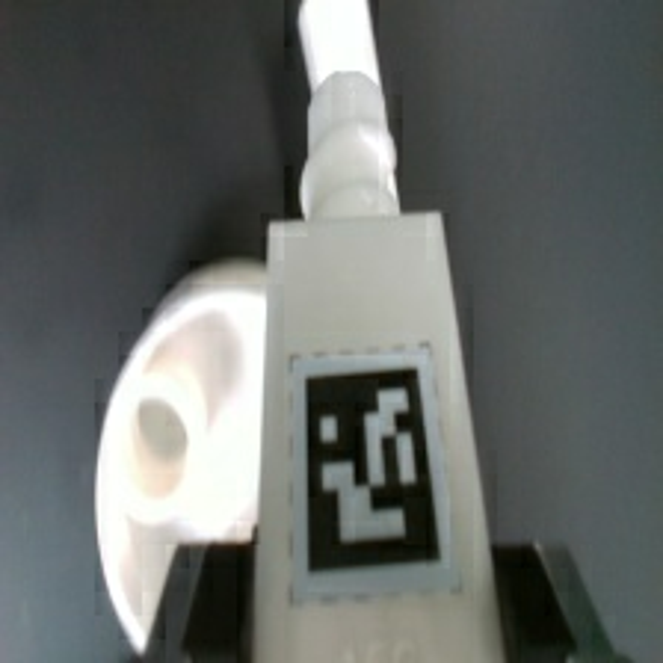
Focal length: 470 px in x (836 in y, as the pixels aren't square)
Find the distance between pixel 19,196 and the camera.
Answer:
The depth is 0.181 m.
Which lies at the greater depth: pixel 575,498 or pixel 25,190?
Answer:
Pixel 575,498 lies farther out.
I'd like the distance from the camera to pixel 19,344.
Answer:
0.189 m or so.
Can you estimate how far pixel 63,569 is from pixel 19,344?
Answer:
They're about 0.059 m apart.
